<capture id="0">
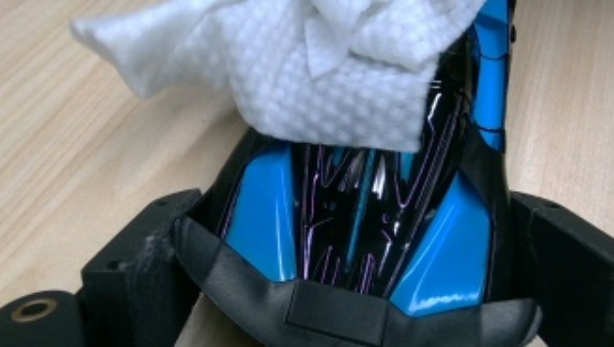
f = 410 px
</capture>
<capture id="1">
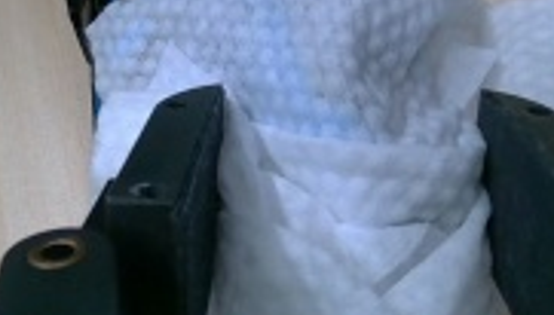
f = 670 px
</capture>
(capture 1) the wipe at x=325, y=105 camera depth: 9.2 cm
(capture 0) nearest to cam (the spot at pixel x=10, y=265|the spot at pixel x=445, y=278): the spot at pixel x=445, y=278
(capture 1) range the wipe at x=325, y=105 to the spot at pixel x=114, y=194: 3.4 cm
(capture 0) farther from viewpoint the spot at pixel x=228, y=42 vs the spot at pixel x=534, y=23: the spot at pixel x=534, y=23
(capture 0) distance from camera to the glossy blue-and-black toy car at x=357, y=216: 7.7 cm
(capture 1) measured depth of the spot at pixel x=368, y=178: 8.9 cm
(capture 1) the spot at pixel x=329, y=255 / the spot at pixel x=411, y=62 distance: 3.1 cm
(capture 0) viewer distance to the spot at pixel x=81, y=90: 14.5 cm
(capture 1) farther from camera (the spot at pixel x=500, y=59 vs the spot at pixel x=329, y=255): the spot at pixel x=500, y=59
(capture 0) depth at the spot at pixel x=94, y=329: 6.3 cm
